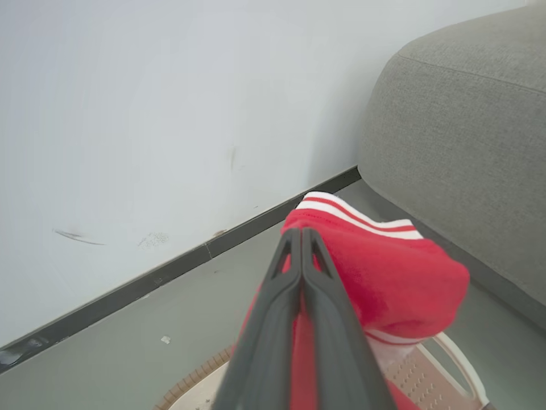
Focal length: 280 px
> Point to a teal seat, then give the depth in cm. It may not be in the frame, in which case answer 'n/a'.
n/a
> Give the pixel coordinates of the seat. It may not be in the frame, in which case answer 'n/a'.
(540, 143)
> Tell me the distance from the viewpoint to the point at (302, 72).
44.0 cm
